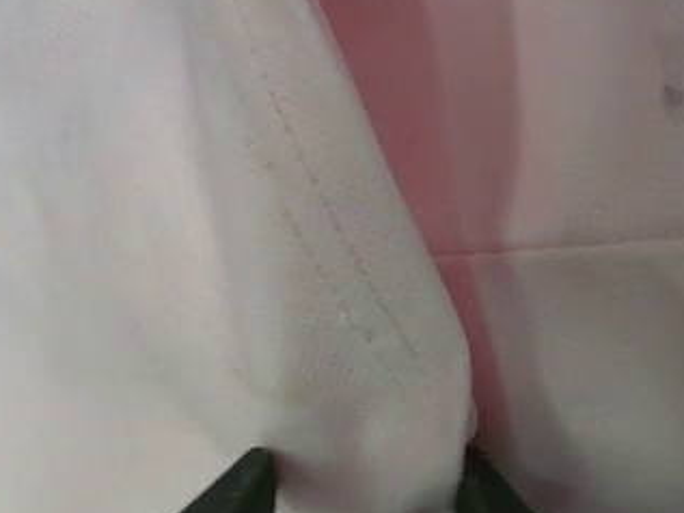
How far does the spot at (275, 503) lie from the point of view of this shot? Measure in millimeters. 138
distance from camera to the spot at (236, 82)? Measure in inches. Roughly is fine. 5
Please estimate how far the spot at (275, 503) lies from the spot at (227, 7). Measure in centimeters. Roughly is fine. 8
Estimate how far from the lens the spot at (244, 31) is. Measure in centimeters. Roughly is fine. 13
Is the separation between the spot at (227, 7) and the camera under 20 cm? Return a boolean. True
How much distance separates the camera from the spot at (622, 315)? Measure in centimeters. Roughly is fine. 13
